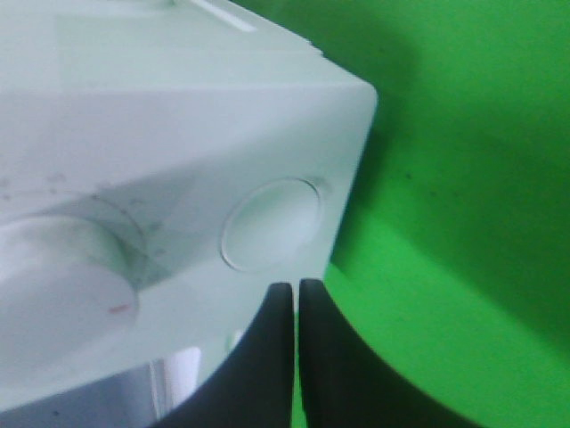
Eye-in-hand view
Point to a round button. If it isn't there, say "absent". 272,224
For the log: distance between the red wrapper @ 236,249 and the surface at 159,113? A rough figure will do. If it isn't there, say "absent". absent
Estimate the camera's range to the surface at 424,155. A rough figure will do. 14 cm.
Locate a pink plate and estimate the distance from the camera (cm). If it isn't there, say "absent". absent
